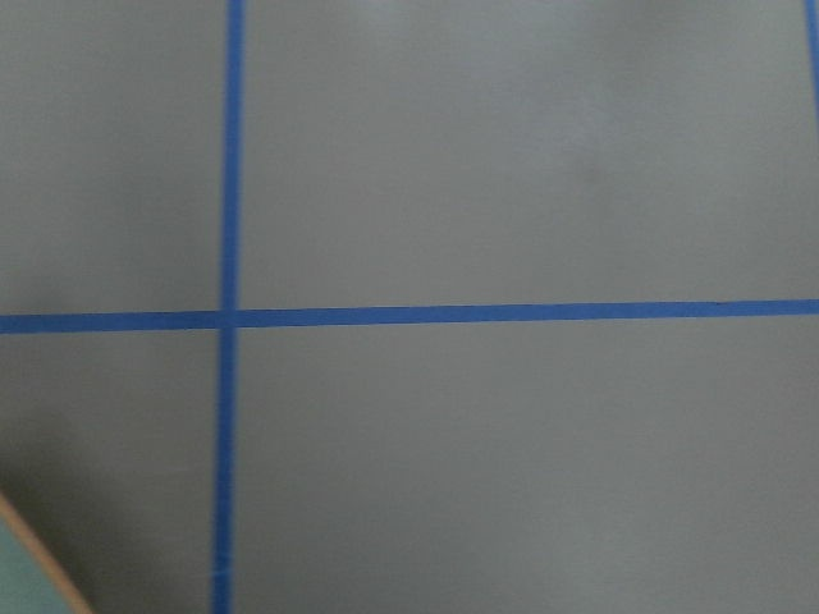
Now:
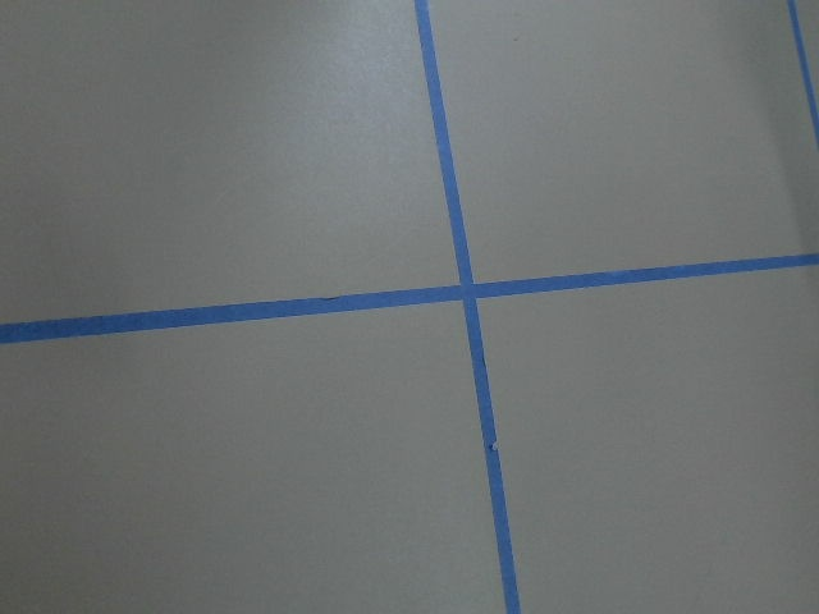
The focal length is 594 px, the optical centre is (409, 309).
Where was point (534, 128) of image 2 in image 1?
out of view
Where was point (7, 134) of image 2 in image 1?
[439, 142]
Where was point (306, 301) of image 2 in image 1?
[673, 304]
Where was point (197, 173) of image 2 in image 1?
[585, 180]
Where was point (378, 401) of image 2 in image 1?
[734, 405]
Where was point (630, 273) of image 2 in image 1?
out of view
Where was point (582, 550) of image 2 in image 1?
out of view
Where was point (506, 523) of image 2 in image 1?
out of view
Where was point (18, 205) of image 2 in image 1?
[446, 204]
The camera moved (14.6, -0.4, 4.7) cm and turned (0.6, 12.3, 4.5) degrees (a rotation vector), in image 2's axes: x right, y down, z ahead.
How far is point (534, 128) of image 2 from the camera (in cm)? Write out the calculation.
Same point in image 1: out of view, so can't triangulate
Depth by eye ≈ 43.8 cm
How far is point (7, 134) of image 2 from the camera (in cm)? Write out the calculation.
Same point in image 1: (439, 142)
Lens distortion: small
With the camera's turn undone = (439, 142) rotated by (-0.6, -12.3, -4.5) degrees = (298, 150)
Disparity in x = 298 − 7 = 291 px
Pixels from centre = 298 − 409 = -111 px
Depth = (focal length × move right − pixels from centre × move ahead) / disparity = (594 × 14.6 − (-111) × 4.7) / 291 = (8672.4 − (-521.7)) / 291 = 9194.1 / 291 = 31.6 cm
